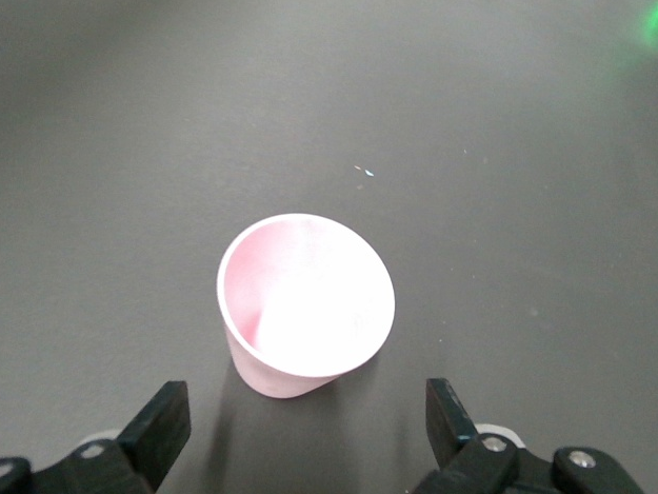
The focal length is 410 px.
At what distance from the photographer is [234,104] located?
33.8 cm

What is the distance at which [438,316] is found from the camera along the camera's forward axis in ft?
0.898

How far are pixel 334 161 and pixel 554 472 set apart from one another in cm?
26.8

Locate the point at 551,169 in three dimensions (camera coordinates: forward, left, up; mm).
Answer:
(400, -221, 77)

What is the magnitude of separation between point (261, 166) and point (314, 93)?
0.355ft

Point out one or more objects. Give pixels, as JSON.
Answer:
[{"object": "cup", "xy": [307, 305]}]

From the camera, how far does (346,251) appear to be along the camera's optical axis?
0.196 m

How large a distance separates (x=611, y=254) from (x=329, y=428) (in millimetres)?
297

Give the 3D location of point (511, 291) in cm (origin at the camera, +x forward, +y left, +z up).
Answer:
(30.1, -13.6, -3.3)

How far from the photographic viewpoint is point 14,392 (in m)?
0.192

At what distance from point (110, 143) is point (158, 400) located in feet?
0.712

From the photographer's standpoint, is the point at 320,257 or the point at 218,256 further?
the point at 218,256

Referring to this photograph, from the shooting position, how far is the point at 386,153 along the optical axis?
1.153 feet

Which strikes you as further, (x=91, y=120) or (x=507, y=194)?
(x=507, y=194)

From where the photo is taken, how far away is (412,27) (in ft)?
1.601

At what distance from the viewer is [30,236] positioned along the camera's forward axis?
0.235 m

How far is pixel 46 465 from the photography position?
180 mm

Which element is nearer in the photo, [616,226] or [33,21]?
[33,21]
